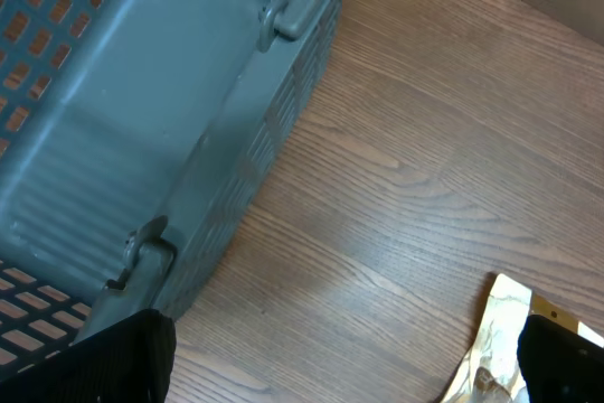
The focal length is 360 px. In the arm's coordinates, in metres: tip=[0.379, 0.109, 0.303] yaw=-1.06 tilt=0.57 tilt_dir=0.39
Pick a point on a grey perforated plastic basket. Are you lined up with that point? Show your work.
Grey perforated plastic basket: pixel (147, 91)
Spot straight below the gripper: (319, 262)
Offset right in the picture ≈ -0.191 m
Offset up in the picture ≈ 0.183 m
Picture right, in the arm's axes = (cos(yaw), sin(yaw)) = (cos(-1.06), sin(-1.06)) = (0.489, -0.872)
Picture up, in the arm's axes = (-sin(yaw), cos(yaw)) = (0.872, 0.489)
Move = offset right × picture right + offset up × picture up = -0.191 × (0.489, -0.872) + 0.183 × (0.872, 0.489) = (0.066, 0.256) m
Goal = tip + move = (0.379, 0.109) + (0.066, 0.256) = (0.445, 0.365) m
Distance to move = √(0.066² + 0.256²) = 0.264 m
Lined up (within 0.02 m)? 0.264 ≥ 0.02, so no
